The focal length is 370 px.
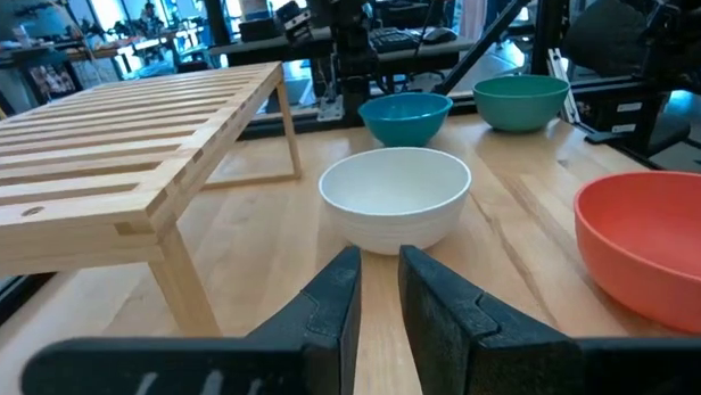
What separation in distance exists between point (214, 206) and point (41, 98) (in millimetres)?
3759

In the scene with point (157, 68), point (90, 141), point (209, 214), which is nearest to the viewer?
point (90, 141)

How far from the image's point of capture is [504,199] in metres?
0.436

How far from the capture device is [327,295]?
0.238ft

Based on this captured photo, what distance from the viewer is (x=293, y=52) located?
1.012 m

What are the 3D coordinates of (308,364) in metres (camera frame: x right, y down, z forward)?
(-0.004, 0.015, 0.034)

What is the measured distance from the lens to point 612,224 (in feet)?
1.057

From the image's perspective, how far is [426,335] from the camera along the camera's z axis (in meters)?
0.079

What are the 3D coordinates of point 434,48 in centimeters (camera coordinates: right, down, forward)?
(23.3, -41.5, 102.9)

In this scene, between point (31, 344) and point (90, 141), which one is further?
point (31, 344)

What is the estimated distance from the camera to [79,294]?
0.375m

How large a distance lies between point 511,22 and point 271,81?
0.516 meters

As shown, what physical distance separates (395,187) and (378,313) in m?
0.175

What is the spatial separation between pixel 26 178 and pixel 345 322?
228mm

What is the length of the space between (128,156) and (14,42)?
4.139 m

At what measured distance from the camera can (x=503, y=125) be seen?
23.65 inches

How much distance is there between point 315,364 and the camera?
1.44 inches

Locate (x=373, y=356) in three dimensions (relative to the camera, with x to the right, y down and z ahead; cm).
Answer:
(1.7, 11.7, 26.9)

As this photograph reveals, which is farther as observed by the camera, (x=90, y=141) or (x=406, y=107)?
(x=406, y=107)

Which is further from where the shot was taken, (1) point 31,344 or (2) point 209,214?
(2) point 209,214

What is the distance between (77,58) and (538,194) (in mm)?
3967

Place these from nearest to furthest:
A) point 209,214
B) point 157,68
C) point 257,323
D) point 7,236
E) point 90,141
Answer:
1. point 7,236
2. point 90,141
3. point 257,323
4. point 209,214
5. point 157,68

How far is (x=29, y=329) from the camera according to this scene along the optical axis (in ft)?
1.108
